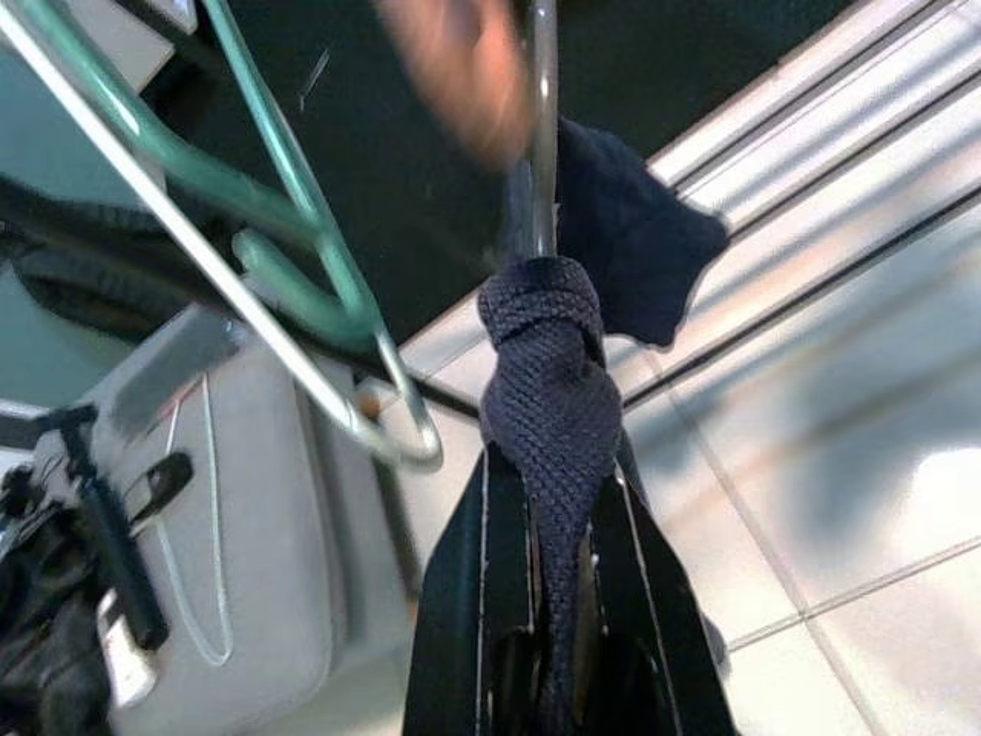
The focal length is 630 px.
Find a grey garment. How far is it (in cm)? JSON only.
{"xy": [549, 410], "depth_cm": 8.4}
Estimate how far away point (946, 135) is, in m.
0.69
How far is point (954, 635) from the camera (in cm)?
58.2
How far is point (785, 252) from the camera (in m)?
0.76
